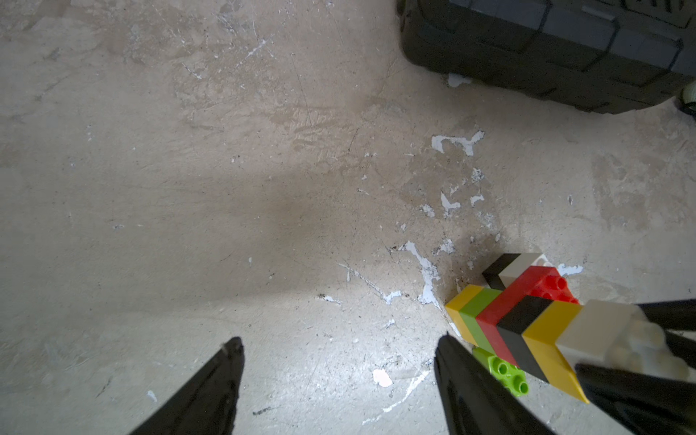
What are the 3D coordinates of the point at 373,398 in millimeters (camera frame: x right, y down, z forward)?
(22, 137, 192)

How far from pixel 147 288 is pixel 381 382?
7.42 inches

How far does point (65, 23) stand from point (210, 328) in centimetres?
24.9

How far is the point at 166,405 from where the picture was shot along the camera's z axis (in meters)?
0.063

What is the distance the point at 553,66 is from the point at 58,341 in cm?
42.4

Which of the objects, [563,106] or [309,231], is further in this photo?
[563,106]

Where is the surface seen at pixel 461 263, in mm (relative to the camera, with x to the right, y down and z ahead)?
(106, 43, 222)

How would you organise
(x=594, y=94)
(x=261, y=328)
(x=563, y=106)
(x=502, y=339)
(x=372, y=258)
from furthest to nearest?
1. (x=563, y=106)
2. (x=594, y=94)
3. (x=372, y=258)
4. (x=261, y=328)
5. (x=502, y=339)

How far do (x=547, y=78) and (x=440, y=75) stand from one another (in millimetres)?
92

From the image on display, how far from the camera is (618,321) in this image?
0.347 ft

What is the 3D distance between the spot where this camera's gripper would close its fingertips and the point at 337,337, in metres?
0.107

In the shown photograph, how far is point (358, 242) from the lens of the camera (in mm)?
207

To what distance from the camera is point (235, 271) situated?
0.186 m

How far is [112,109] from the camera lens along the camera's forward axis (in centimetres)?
18.6

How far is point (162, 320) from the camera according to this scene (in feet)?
0.568

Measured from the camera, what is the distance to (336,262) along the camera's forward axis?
0.661 ft

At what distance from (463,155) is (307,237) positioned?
0.169m

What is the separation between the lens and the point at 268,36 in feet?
0.717

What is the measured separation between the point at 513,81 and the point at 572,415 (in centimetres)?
29.6

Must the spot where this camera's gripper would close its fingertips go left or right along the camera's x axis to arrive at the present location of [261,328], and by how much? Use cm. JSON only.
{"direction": "left", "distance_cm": 6.4}

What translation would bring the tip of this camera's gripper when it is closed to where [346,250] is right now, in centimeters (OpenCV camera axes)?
(0.0, -2.1, 10.9)

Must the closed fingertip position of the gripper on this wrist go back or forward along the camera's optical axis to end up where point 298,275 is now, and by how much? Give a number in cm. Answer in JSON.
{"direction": "forward", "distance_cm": 9.9}

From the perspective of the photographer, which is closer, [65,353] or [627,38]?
[65,353]

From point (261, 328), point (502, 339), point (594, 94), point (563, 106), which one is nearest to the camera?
point (502, 339)

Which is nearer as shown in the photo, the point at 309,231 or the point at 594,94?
the point at 309,231

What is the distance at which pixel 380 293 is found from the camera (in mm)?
205

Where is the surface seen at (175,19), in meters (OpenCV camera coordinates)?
(-0.143, -0.154, 0.206)
